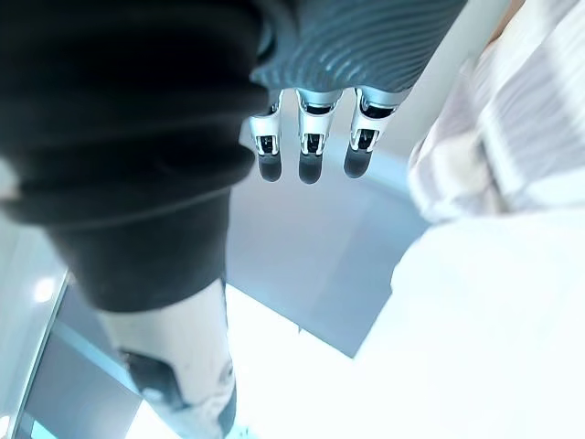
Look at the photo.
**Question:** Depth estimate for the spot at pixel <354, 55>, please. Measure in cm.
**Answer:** I'd estimate 7.3 cm.

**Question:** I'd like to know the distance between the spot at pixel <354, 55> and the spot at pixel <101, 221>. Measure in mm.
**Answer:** Close to 73 mm.

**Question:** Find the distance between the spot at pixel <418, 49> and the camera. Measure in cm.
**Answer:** The camera is 7.6 cm from the spot at pixel <418, 49>.

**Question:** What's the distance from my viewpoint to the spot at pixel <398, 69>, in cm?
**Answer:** The depth is 8.2 cm.

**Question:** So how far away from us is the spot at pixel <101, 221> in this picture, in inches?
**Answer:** It's roughly 2.1 in from the lens.

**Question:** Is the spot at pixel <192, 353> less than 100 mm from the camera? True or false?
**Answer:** true

